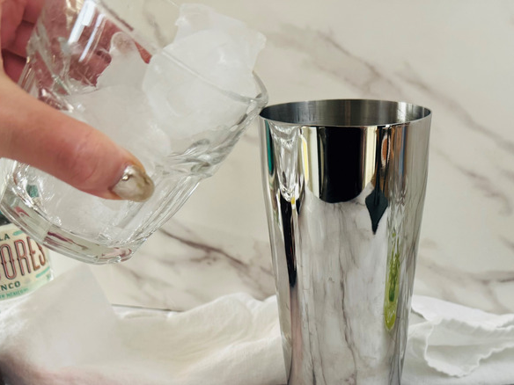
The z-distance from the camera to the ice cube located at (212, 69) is 376 millimetres.
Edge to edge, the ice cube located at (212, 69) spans 49 millimetres.
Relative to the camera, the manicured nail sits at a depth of 353 millimetres.
